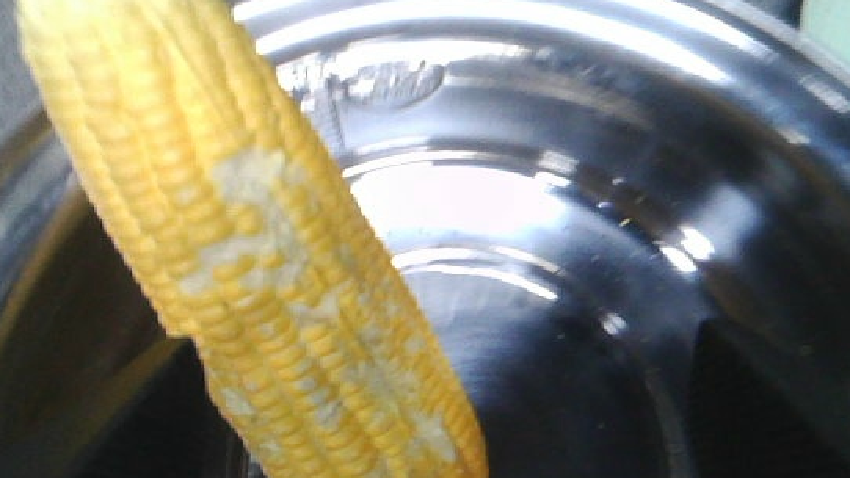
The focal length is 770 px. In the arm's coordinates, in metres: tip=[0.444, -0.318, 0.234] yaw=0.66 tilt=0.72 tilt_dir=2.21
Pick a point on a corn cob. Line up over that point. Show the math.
Corn cob: pixel (218, 193)
Going straight down, the gripper lands at: (435, 403)
Error right in the image ≈ -0.036 m
Error up in the image ≈ 0.028 m
Image right, in the arm's axes = (cos(yaw), sin(yaw)) = (cos(0.66), sin(0.66)) = (0.790, 0.613)
Image up, in the arm's axes = (-sin(yaw), cos(yaw)) = (-0.613, 0.790)
Move = error right · image right + error up · image up = -0.036 · (0.790, 0.613) + 0.028 · (-0.613, 0.790) = (-0.046, 0.000) m
Goal = tip + move = (0.444, -0.318) + (-0.046, 0.000) = (0.398, -0.318) m
Distance to move = √((-0.046)² + 0.000²) = 0.046 m
Lined up to begin with (within 0.02 m)? 0.046 ≥ 0.02, so no
